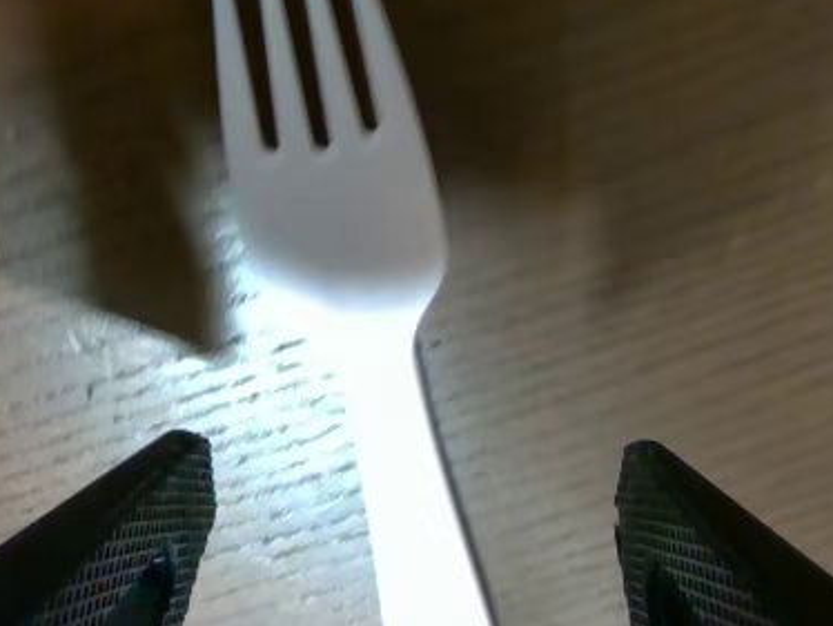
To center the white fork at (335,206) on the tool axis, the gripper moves 1.0 centimeters to the left and 3.2 centimeters up.
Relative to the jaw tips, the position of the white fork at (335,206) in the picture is higher.
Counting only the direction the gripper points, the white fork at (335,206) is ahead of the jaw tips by 2.2 centimeters.
